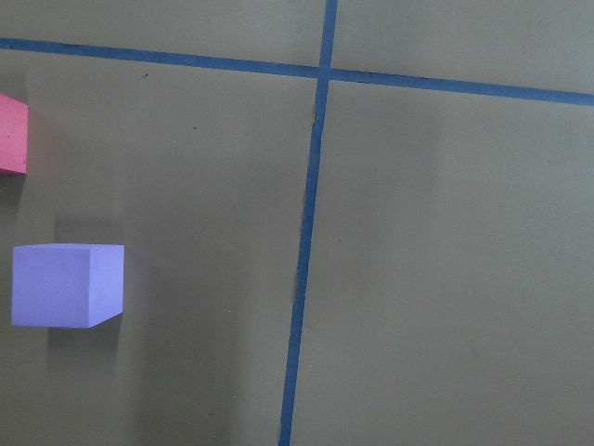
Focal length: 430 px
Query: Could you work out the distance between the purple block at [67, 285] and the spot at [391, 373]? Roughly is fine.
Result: 274 millimetres
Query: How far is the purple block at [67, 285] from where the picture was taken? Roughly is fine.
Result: 320 millimetres
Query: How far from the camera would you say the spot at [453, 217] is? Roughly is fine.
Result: 378 millimetres
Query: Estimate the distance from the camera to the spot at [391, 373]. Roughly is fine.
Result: 377 millimetres
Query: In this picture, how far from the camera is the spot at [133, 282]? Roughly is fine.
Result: 382 millimetres
